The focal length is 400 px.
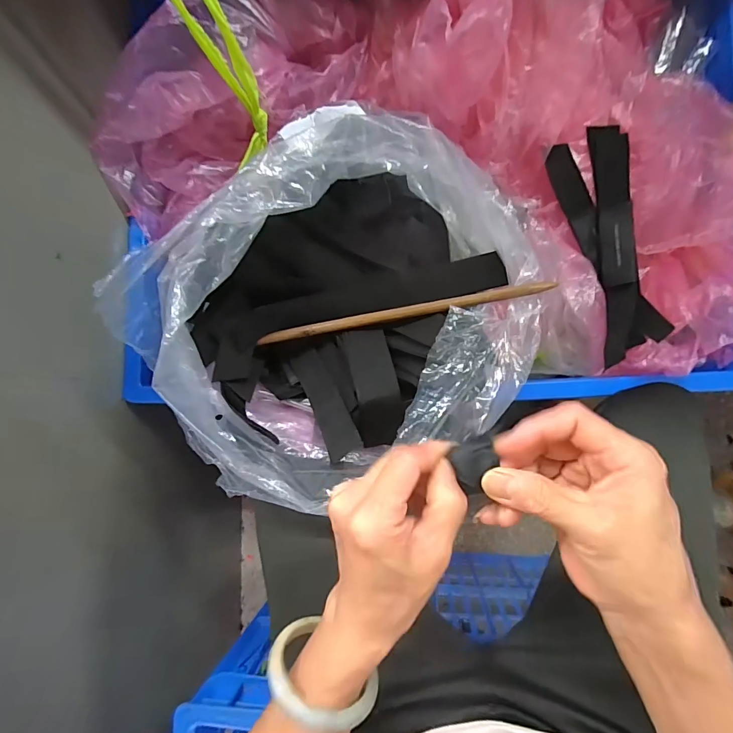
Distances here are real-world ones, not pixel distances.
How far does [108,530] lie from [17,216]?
38.6 cm

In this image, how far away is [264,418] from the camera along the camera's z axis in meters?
0.468

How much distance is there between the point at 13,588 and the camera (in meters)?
0.391

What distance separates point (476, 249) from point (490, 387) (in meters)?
0.166

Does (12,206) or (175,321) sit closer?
(175,321)

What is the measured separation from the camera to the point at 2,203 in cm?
40.8

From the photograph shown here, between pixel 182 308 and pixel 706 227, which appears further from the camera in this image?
pixel 706 227

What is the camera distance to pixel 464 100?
52.3cm

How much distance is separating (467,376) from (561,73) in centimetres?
42.4

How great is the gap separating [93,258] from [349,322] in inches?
13.74

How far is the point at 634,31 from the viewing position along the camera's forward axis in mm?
512

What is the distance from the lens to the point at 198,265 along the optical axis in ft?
1.254

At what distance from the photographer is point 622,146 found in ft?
1.670

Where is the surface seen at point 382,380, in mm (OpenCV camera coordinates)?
(17, 15, 428)

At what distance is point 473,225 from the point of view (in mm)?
431

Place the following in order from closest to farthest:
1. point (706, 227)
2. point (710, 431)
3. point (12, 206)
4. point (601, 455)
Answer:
point (601, 455) < point (12, 206) < point (706, 227) < point (710, 431)

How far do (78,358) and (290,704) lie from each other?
1.477ft

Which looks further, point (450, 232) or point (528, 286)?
point (450, 232)

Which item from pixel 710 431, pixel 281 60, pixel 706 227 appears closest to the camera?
pixel 706 227

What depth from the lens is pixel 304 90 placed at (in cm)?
54.4

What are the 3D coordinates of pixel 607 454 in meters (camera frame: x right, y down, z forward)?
(0.127, 0.046, 0.211)

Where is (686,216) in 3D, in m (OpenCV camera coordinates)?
(0.404, -0.190, 0.505)

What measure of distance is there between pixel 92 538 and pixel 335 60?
694 mm
